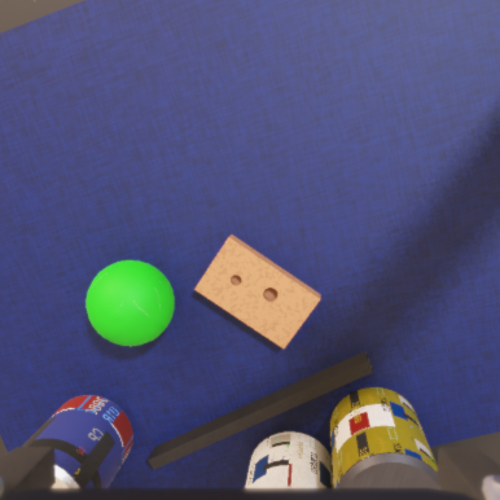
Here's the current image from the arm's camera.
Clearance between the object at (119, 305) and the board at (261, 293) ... 1.7cm
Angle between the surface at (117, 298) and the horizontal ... 21 deg
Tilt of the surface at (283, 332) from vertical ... 90 deg
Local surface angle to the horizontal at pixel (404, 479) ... 0 deg
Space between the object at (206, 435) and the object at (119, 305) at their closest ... 9.5cm
